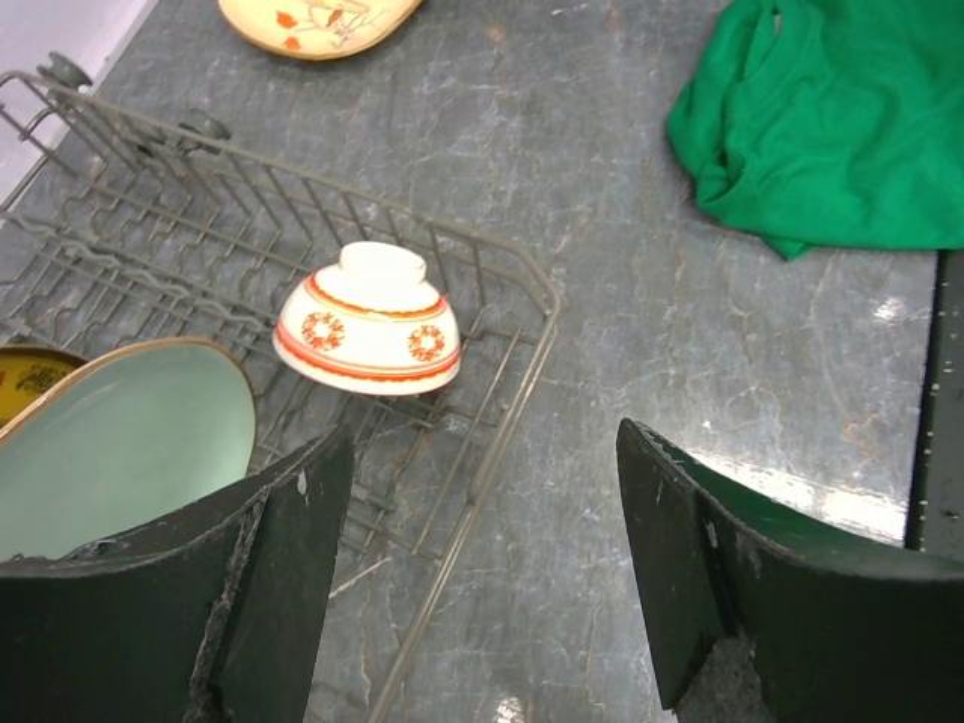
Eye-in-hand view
### Looking at a transparency of this image from its reverse side, is the cloth @ (815, 127) to the right or left?
Left.

### Would nudging the camera leftward bring the cloth @ (815, 127) closer to the middle of the view?
No.

